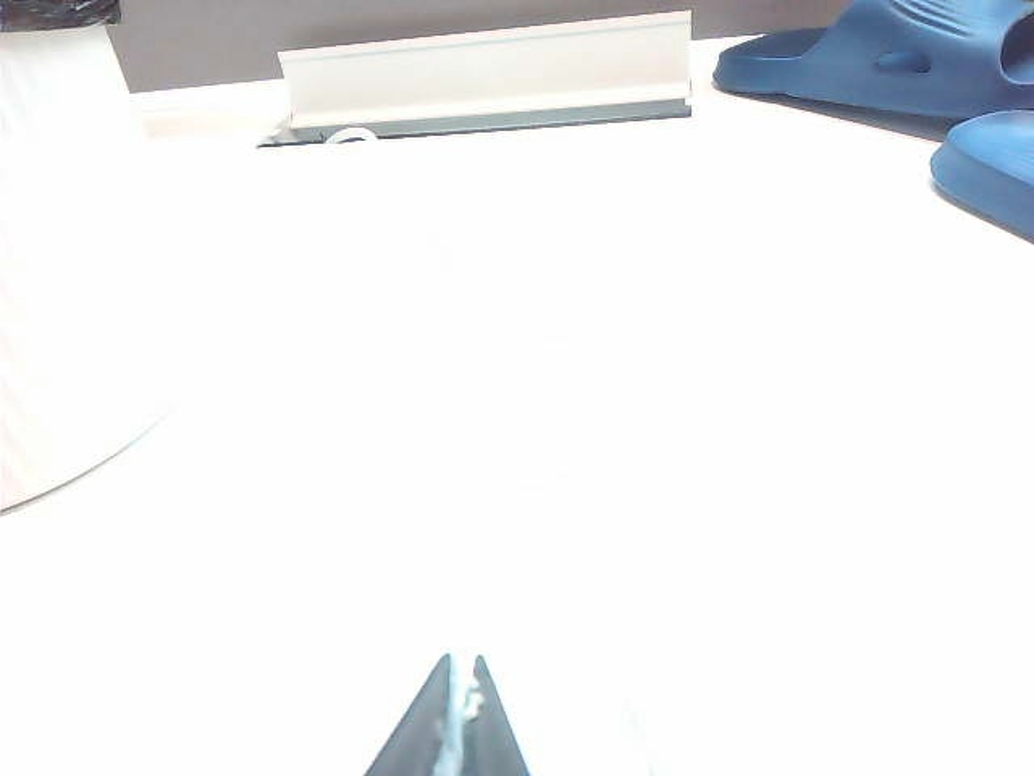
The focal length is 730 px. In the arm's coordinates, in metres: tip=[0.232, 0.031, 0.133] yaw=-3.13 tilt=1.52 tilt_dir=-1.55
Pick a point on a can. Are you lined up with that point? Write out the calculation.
Can: at (65, 275)
Where the gripper would land if lowered straight down: below the picture
Error right in the picture ≈ -0.175 m
Error up in the picture ≈ 0.195 m
Picture right, in the arm's axes = (cos(yaw), sin(yaw)) = (cos(-3.13), sin(-3.13)) = (-1.000, -0.012)
Picture up, in the arm's axes = (-sin(yaw), cos(yaw)) = (0.012, -1.000)
Move = error right × picture right + error up × picture up = -0.175 × (-1.000, -0.012) + 0.195 × (0.012, -1.000) = (0.177, -0.193) m
Goal = tip + move = (0.232, 0.031) + (0.177, -0.193) = (0.409, -0.162) m
Length of the move = √(0.177² + (-0.193)²) = 0.262 m
Lined up (within 0.02 m)? 0.262 ≥ 0.02, so no
